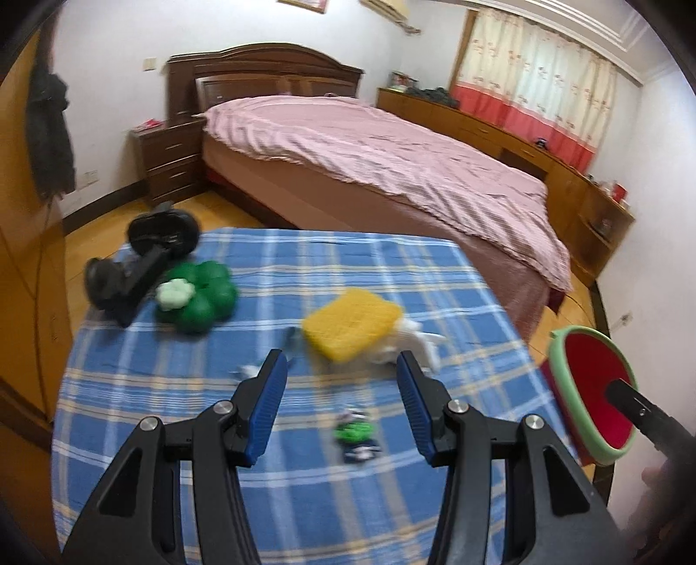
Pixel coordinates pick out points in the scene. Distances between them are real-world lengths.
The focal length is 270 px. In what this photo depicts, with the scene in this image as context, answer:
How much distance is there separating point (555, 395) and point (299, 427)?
305 millimetres

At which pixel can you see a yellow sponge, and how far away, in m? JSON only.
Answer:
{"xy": [353, 324], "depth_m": 0.236}

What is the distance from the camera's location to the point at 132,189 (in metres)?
1.307

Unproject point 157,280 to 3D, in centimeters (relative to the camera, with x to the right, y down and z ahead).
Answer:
(-21.1, -0.8, 24.7)

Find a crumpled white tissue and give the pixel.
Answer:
(411,343)

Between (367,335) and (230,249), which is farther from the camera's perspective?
(230,249)

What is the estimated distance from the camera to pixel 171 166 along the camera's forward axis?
122.1 centimetres

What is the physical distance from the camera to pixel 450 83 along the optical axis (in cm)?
242.8

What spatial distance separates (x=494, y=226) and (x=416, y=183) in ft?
0.974

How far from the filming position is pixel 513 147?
7.129ft

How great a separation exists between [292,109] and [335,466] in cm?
188.3

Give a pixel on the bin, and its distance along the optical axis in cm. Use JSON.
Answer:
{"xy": [561, 361], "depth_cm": 25.3}

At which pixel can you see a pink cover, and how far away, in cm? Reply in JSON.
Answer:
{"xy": [392, 157], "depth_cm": 96.2}

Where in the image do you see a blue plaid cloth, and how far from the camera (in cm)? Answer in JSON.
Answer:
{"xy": [348, 261], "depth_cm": 35.9}

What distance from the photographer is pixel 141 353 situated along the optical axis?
203 mm

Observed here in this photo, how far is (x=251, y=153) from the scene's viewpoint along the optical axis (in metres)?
1.087

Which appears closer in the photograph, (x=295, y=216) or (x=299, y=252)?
(x=299, y=252)

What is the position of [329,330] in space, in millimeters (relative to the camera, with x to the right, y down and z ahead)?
(-14, 38, 238)

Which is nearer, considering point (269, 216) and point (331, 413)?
point (331, 413)

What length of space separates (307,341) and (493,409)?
0.208 m

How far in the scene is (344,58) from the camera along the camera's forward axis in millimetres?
2029

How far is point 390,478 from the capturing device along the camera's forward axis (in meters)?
0.172

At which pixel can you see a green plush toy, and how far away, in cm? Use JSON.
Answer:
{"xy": [200, 296], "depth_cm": 23.7}
